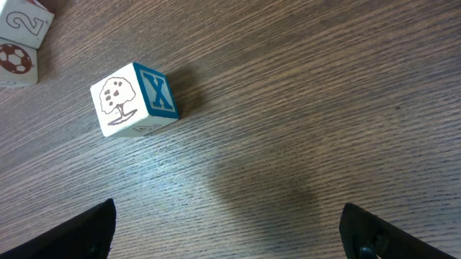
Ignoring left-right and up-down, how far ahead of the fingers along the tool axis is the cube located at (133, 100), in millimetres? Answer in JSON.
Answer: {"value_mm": 39}
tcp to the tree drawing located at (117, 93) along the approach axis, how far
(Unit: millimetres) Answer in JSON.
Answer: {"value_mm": 43}
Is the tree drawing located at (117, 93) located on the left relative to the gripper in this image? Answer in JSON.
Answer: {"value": true}
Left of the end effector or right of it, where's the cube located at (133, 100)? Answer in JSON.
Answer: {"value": "left"}
